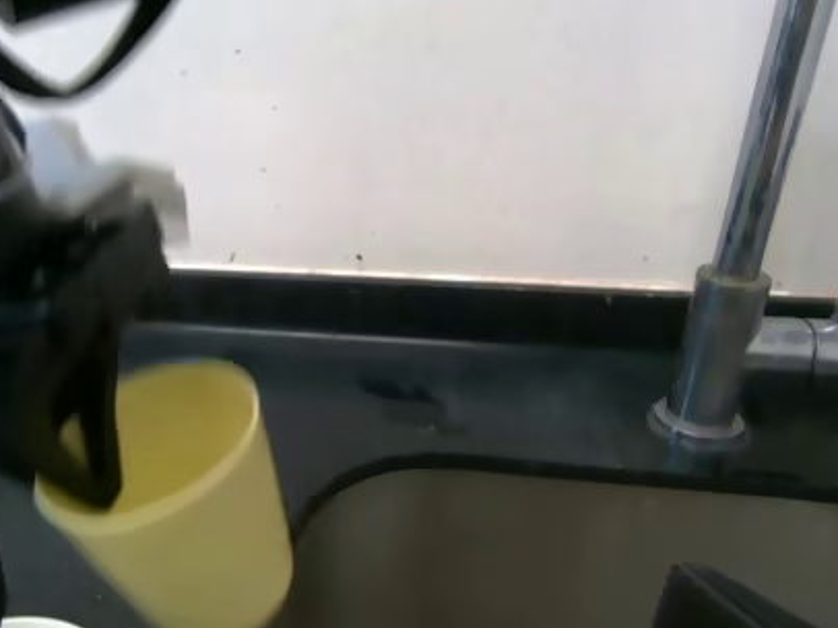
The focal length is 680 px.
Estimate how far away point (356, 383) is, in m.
0.470
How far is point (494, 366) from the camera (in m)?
0.482
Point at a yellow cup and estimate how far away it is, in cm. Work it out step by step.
Pixel: (188, 544)
Endpoints: (114, 582), (265, 431)
Apparent span = √((265 - 114)² + (582 - 431)²) = 214 px
Real span ≈ 7.3 cm
Depth = focal length × real span / apparent span = 680 × 7.3 / 214 = 23.2 cm
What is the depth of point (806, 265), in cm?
45.9
